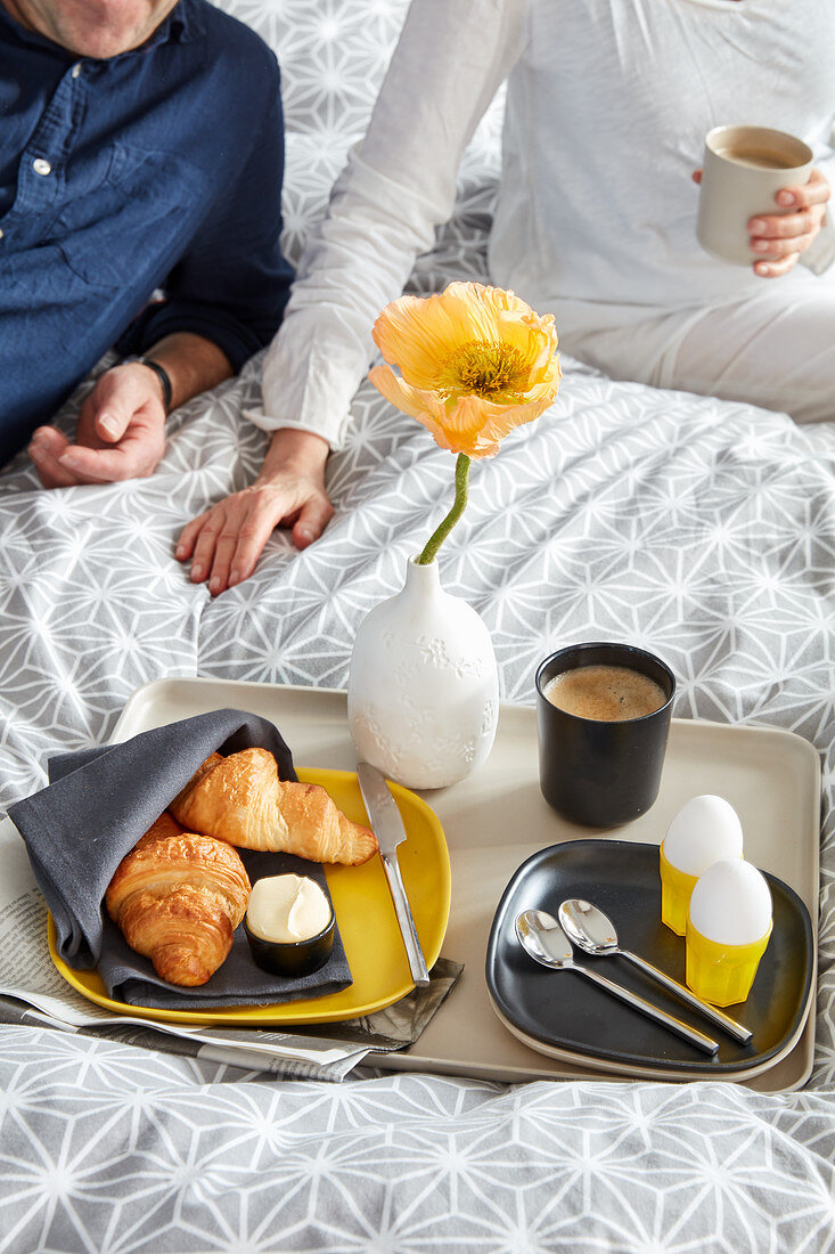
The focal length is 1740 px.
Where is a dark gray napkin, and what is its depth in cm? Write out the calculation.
Location: (114, 825)
Edge pixels: (95, 750), (220, 1003)
Size in the image = √((220 − 95)² + (1003 − 750)²) = 282 px
Actual size ≈ 15.6 cm
Distance = focal length × actual size / size in the image = 1740 × 15.6 / 282 = 96.3 cm
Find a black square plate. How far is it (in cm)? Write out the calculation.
Location: (647, 938)
Edge pixels: (491, 928), (802, 1011)
Size in the image = √((802 − 491)² + (1011 − 928)²) = 322 px
Actual size ≈ 17.2 cm
Distance = focal length × actual size / size in the image = 1740 × 17.2 / 322 = 92.9 cm
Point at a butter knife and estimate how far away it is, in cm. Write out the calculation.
Location: (389, 855)
Edge pixels: (369, 763), (422, 983)
Size in the image = √((422 − 369)² + (983 − 763)²) = 226 px
Actual size ≈ 13.1 cm
Distance = focal length × actual size / size in the image = 1740 × 13.1 / 226 = 100.9 cm
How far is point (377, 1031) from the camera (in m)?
0.920
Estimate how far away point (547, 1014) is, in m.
0.917
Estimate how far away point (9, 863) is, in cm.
99.5
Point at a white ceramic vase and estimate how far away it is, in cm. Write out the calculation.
Location: (423, 686)
Edge pixels: (412, 559), (425, 787)
Size in the image = √((425 − 412)² + (787 − 559)²) = 228 px
Actual size ≈ 13.4 cm
Distance = focal length × actual size / size in the image = 1740 × 13.4 / 228 = 102.3 cm
